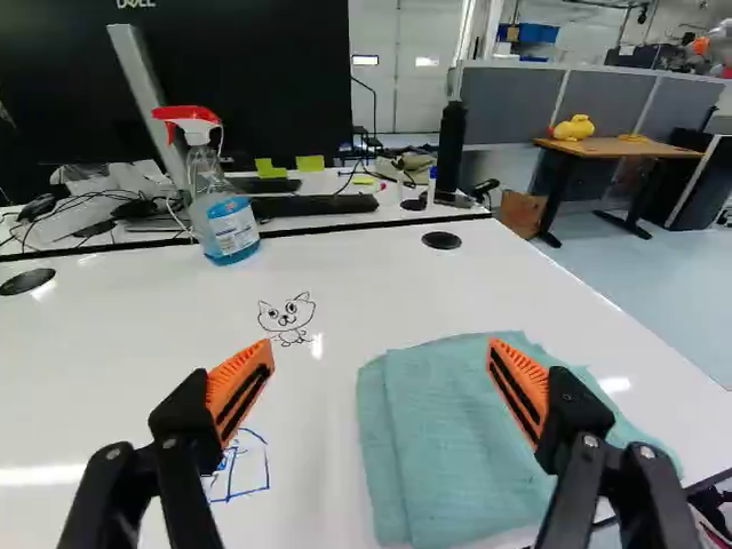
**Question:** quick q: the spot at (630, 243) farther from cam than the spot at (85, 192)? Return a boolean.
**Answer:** True

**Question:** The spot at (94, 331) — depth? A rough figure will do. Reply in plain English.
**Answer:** From where the picture was taken, the spot at (94, 331) is about 387 mm away.

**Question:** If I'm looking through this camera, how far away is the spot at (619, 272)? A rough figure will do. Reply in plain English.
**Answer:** In this image, the depth of the spot at (619, 272) is roughly 1915 mm.

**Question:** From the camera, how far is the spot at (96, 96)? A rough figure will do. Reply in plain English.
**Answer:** The estimated depth of the spot at (96, 96) from the camera is 472 mm.

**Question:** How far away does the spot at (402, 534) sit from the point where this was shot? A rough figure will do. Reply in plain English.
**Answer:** The depth at the spot at (402, 534) is 205 mm.

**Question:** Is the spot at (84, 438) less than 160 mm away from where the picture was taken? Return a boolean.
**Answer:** False

